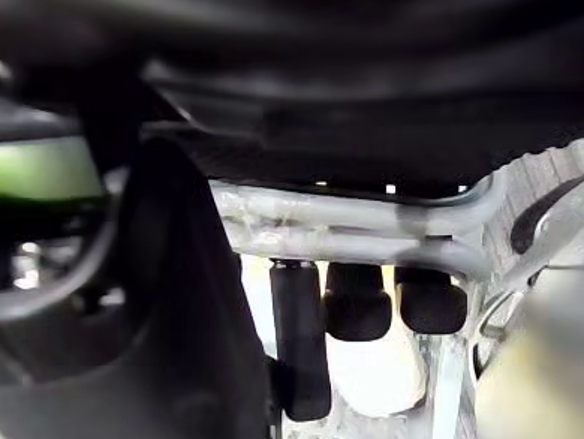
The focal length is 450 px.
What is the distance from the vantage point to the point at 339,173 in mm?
73

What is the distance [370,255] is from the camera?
96mm

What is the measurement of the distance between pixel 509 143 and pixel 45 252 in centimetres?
5.5

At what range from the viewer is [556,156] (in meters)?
0.549

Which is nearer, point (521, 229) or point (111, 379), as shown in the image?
point (111, 379)

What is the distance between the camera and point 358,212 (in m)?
0.088

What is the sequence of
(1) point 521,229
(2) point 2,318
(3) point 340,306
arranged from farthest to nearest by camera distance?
1. (1) point 521,229
2. (3) point 340,306
3. (2) point 2,318

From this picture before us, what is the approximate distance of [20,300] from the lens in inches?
1.70

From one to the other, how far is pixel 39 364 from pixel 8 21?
0.032m

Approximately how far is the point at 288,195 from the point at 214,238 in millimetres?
31

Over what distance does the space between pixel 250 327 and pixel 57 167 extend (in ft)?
0.106

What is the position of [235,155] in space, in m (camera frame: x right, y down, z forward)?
(-0.008, -0.009, 0.067)

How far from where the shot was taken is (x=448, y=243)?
0.302 feet

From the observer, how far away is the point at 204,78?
52mm

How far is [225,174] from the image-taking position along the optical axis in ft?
0.259

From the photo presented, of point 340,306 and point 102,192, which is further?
point 340,306

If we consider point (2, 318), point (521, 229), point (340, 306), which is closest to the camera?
point (2, 318)

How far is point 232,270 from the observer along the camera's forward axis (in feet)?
0.204

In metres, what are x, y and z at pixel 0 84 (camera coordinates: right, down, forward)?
(-0.029, -0.013, 0.052)

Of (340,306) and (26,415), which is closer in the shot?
(26,415)

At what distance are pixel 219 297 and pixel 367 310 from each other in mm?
63

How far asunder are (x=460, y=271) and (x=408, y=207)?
20 mm

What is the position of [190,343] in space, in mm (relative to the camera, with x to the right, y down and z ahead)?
(-11, 14, 52)
